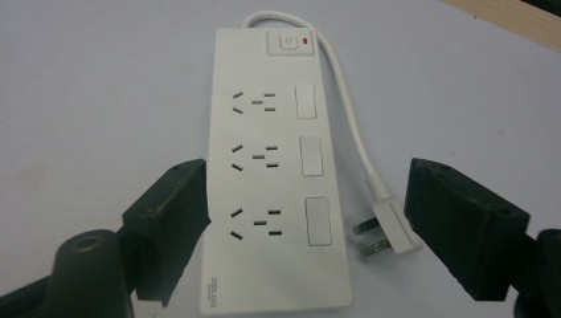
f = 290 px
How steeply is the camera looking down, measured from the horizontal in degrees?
66
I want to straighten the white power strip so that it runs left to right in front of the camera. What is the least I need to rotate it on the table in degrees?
87
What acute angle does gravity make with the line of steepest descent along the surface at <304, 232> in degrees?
88
